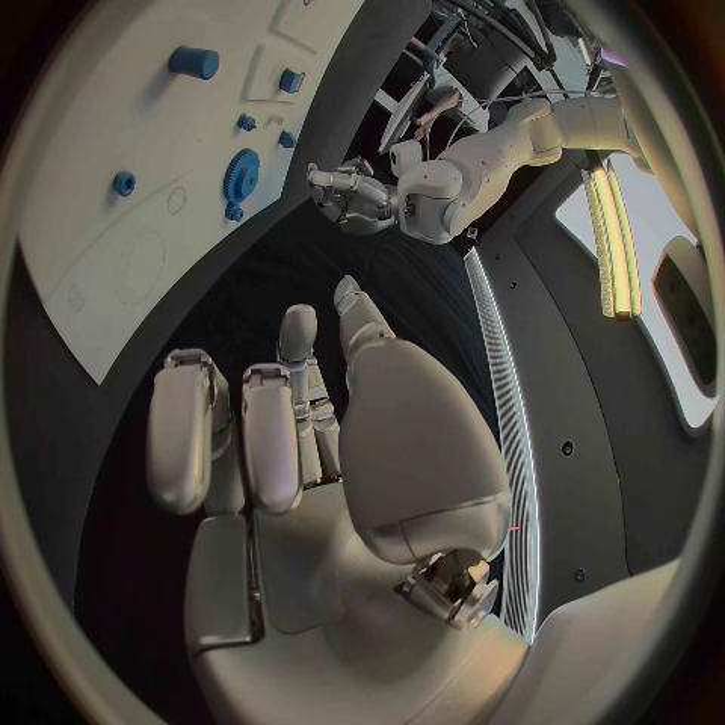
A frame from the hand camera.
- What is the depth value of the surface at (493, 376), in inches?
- 61.8 in
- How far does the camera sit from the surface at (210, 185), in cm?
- 16.0 cm
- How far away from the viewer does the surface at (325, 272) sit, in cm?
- 99.8 cm
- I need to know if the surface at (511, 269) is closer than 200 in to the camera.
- yes
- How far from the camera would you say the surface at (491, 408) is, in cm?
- 142.9 cm
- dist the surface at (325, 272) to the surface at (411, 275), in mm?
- 811 mm
